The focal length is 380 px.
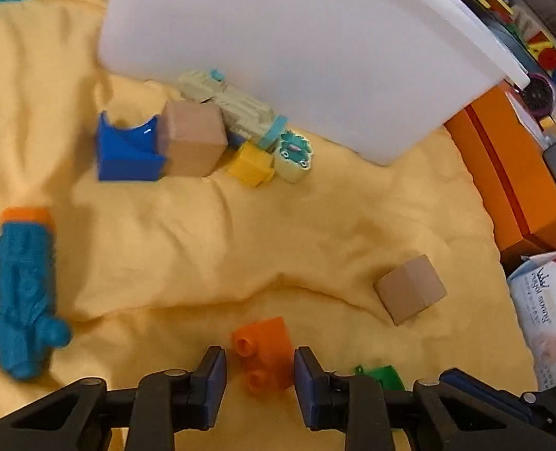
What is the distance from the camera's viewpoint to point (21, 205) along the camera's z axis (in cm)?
13.7

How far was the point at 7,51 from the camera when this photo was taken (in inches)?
6.72

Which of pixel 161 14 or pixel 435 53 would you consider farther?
pixel 435 53

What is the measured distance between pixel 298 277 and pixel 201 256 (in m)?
0.049

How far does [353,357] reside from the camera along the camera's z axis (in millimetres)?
191

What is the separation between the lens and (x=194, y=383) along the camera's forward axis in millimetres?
105

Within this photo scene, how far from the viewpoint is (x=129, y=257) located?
0.158m

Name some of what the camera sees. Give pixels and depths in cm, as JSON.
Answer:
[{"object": "orange box", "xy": [511, 177], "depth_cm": 34.9}]

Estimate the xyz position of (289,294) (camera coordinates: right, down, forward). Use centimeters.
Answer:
(0.6, 3.4, 18.8)

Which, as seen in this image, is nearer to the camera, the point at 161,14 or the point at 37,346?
the point at 37,346

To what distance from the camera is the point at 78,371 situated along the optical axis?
0.391ft

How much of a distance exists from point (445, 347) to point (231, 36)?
235 mm

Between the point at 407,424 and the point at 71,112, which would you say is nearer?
the point at 407,424

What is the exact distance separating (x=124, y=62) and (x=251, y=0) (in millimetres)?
85

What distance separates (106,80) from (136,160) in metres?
0.071

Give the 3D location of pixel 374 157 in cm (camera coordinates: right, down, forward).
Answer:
(7.6, -5.4, 29.4)

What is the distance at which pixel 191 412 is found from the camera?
0.097 meters

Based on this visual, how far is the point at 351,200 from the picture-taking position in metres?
0.252
